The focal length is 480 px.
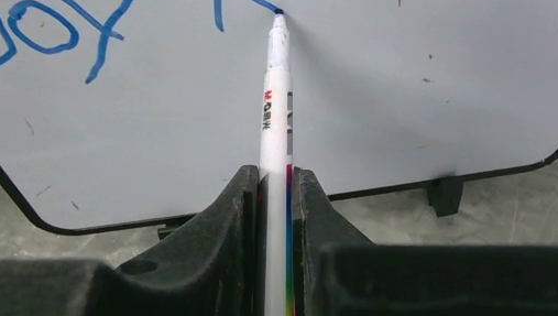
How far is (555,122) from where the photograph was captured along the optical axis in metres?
0.24

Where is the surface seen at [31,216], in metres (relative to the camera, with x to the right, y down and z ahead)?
(-0.129, 0.030, 0.256)

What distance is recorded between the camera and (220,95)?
206 millimetres

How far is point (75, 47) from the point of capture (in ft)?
0.60

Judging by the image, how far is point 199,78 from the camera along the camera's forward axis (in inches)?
7.80

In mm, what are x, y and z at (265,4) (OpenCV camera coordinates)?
(-5, -57, 175)

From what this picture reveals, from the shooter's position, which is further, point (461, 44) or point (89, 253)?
point (89, 253)

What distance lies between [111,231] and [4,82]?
131mm

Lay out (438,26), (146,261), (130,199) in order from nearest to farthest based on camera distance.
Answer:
(146,261) < (438,26) < (130,199)

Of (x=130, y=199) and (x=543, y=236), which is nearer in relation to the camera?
(x=130, y=199)

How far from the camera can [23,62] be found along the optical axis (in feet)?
0.61

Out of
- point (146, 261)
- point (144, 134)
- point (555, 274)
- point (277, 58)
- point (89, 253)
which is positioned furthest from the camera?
point (89, 253)

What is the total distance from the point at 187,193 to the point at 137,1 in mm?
114

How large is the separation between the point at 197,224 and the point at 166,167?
142 millimetres

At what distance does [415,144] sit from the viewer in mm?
245

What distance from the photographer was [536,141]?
25.3 cm

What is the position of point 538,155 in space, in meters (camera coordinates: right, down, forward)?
(0.146, -0.001, 0.263)

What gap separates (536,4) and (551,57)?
0.03 metres

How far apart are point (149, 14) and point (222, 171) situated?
94mm

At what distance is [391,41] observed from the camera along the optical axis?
0.634 ft

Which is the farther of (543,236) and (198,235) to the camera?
(543,236)

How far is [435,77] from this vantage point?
0.692 ft

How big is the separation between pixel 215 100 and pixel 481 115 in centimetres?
13.1
